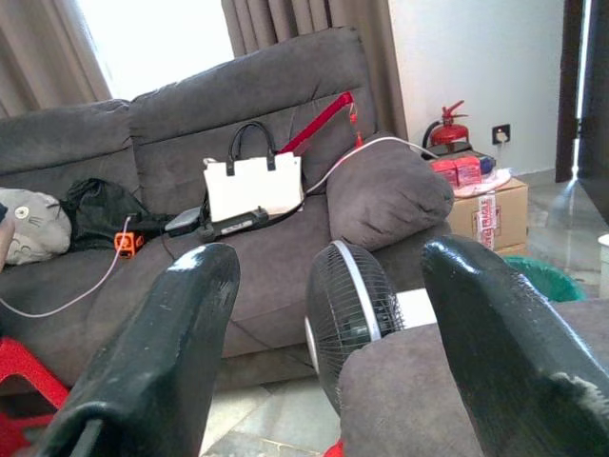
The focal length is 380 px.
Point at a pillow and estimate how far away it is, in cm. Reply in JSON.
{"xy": [43, 228], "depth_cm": 122.0}
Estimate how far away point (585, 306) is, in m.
0.403
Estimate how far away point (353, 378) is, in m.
0.406
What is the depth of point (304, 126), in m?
1.252
